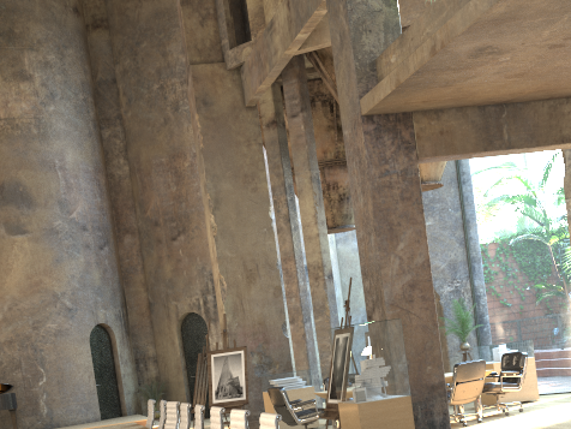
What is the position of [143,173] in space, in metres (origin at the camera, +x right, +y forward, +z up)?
(-3.48, 26.58, 0.96)

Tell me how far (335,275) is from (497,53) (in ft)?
55.8

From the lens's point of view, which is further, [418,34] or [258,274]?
[258,274]

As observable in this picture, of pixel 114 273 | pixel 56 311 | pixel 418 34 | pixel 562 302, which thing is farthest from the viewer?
pixel 562 302

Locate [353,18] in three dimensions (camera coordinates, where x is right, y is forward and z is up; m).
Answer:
(0.76, 12.43, 2.12)

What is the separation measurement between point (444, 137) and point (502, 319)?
24.8m

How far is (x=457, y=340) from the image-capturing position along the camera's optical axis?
18975 mm

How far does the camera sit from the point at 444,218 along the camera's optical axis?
19274 mm

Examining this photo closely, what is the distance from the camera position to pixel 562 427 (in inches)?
494

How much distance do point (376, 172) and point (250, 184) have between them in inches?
278

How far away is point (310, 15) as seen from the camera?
14836 mm

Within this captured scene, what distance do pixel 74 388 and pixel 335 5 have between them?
14.2 m

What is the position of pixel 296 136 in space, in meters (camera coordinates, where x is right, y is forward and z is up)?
(0.19, 18.56, 1.28)

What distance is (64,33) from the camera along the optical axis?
2617 cm

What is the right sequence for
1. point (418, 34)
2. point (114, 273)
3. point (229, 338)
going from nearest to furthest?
point (418, 34)
point (229, 338)
point (114, 273)

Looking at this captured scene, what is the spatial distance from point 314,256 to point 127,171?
10.1m

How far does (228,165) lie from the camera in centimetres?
1903

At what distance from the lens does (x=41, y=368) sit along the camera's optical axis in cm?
2399

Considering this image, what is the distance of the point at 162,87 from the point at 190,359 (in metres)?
6.51

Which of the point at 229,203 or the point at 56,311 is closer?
the point at 229,203

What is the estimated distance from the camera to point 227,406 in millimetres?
16654

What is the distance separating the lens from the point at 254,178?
62.7ft
